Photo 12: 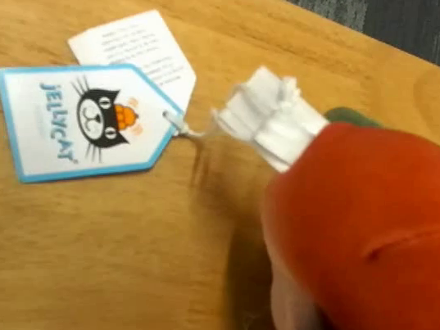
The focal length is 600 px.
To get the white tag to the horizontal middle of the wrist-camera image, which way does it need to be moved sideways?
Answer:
right
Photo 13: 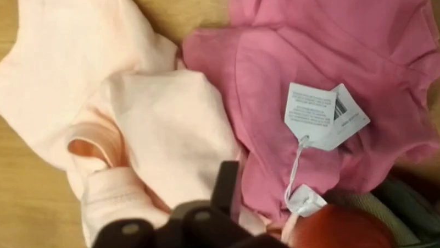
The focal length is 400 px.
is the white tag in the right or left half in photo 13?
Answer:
right
